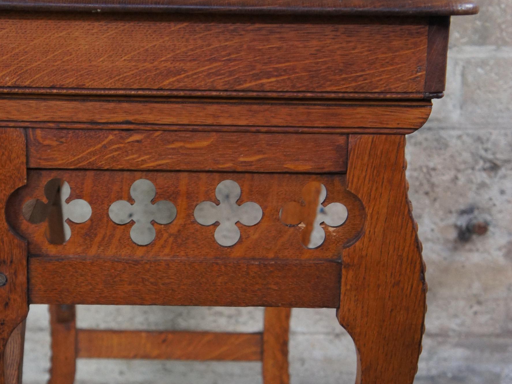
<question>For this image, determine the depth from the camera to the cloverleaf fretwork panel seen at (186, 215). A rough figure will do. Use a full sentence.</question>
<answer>The range from the camera to the cloverleaf fretwork panel seen at (186, 215) is 149 centimetres.</answer>
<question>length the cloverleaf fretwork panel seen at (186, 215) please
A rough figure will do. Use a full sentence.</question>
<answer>Tip to tip, the cloverleaf fretwork panel seen at (186, 215) measures about 36 centimetres.</answer>
